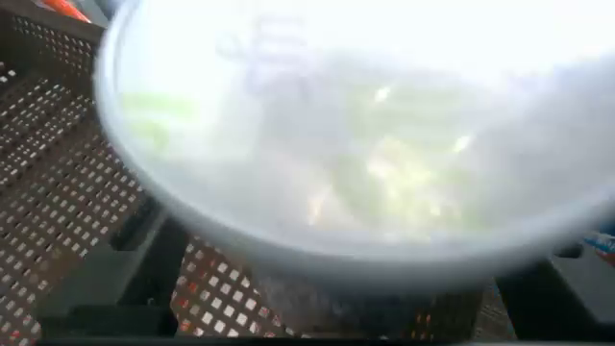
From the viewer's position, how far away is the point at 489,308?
0.151 meters

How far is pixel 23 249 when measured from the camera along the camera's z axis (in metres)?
0.253

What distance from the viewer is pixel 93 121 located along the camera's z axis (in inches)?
12.24

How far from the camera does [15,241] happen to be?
0.256 metres

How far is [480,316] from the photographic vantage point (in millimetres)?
150

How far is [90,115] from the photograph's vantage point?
12.38 inches
